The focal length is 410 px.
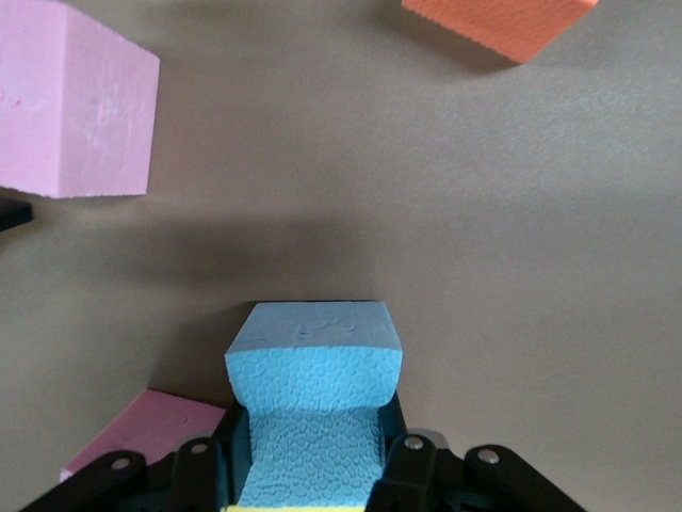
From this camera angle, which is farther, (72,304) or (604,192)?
(72,304)

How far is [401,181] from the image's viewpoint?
191 mm

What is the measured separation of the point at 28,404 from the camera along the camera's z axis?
0.731 feet

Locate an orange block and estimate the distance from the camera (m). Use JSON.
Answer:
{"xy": [502, 20], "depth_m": 0.154}

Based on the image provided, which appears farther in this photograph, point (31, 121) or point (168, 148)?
point (168, 148)

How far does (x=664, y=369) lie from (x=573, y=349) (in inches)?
1.77

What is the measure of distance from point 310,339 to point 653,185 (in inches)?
6.69

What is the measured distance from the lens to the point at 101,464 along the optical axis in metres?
0.105

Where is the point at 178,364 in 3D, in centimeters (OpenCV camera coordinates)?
(-8.5, 5.5, 21.2)

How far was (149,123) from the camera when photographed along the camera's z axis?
190mm

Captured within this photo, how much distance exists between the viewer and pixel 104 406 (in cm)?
22.0

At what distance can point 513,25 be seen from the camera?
15.4cm

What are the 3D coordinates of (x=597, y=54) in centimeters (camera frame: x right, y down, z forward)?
(11.0, -8.8, 17.7)

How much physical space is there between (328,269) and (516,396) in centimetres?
11.4

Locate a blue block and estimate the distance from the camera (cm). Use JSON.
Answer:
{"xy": [314, 400], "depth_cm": 13.3}

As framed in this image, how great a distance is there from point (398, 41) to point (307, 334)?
0.133m

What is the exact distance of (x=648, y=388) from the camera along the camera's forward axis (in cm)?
20.1

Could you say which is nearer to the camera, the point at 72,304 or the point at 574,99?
the point at 574,99

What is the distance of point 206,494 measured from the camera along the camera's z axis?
0.089m
